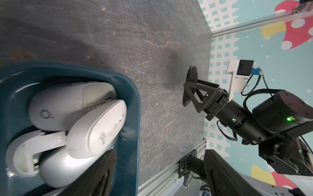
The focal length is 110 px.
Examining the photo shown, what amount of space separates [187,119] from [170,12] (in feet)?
1.336

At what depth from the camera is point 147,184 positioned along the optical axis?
327mm

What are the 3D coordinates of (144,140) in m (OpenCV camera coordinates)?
(-0.036, 0.116, 0.304)

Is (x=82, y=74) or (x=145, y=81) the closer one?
(x=82, y=74)

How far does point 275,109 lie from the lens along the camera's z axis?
19.6 cm

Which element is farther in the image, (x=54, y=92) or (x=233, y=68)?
(x=233, y=68)

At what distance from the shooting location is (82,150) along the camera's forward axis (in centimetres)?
13.3

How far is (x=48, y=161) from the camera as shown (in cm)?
14.1

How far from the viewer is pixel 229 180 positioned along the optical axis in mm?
64

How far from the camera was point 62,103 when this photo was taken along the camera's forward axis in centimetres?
13.8

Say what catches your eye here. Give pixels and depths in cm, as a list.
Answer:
- white mouse [67, 104]: 14.0 cm
- storage box [134, 104]: 20.0 cm

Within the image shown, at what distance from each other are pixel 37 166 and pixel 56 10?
0.648 ft

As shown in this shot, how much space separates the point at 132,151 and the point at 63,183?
0.331 ft

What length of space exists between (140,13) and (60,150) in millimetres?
297

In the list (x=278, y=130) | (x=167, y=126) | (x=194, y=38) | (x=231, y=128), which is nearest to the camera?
(x=278, y=130)

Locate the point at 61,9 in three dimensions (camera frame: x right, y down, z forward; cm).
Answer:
(-14.0, -11.5, 15.8)

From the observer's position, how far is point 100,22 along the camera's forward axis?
200 mm

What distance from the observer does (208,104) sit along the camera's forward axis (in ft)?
0.844
